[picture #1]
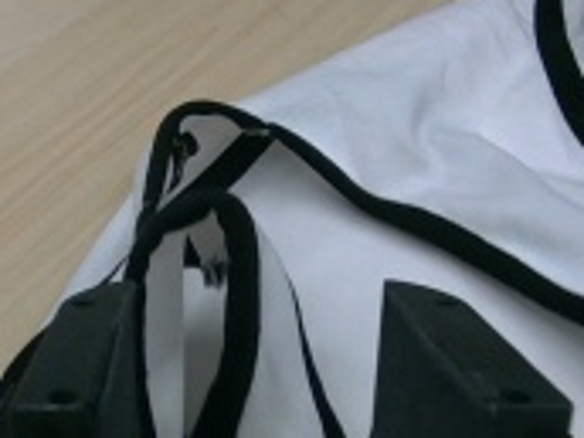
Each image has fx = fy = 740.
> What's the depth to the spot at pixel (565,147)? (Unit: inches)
The depth of the spot at pixel (565,147) is 8.9 inches.
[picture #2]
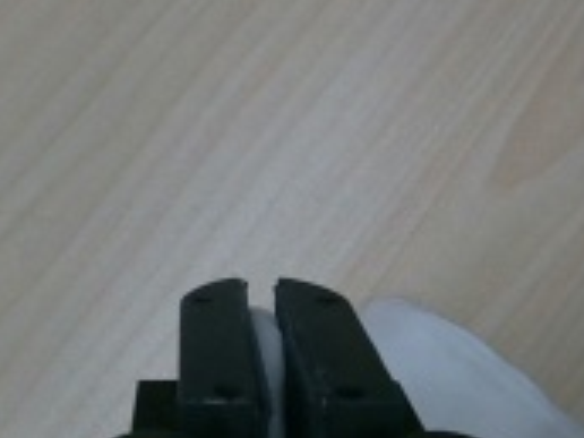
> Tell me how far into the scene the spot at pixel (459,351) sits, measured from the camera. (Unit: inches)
The estimated depth of the spot at pixel (459,351) from the camera is 7.7 inches.
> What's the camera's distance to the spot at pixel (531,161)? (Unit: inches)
From the viewpoint of this photo, the spot at pixel (531,161) is 8.7 inches away.
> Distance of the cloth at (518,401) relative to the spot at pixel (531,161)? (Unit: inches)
The distance separating the spot at pixel (531,161) and the cloth at (518,401) is roughly 2.8 inches.
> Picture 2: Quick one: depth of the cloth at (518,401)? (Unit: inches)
The range from the camera to the cloth at (518,401) is 7.5 inches.
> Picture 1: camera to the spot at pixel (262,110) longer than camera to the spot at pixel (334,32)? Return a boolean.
False
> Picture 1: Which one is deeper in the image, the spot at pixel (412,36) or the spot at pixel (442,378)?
Of the spot at pixel (442,378) and the spot at pixel (412,36), the one sitting further away is the spot at pixel (412,36).
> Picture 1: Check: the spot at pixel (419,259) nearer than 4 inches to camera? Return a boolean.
False
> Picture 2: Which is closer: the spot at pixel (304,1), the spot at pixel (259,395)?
Of the spot at pixel (304,1) and the spot at pixel (259,395), the lower depth value goes to the spot at pixel (259,395).
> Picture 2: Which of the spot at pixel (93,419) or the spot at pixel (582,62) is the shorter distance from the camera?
Between the spot at pixel (93,419) and the spot at pixel (582,62), the one more in the foreground is the spot at pixel (93,419).
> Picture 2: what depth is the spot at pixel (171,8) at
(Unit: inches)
Relative to the camera, the spot at pixel (171,8) sits at a depth of 9.5 inches.
